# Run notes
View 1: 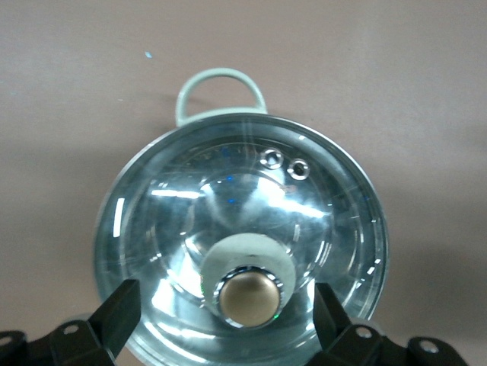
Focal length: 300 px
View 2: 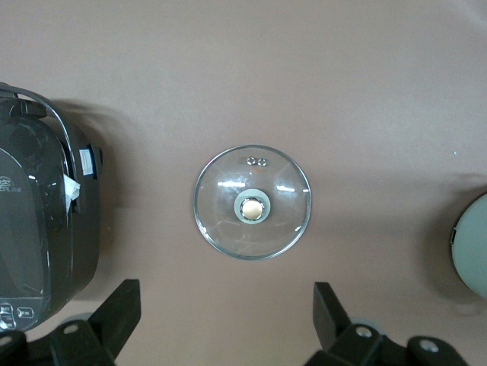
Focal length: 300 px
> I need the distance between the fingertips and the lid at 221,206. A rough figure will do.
18 inches
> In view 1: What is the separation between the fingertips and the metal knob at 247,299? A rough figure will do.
1 inch
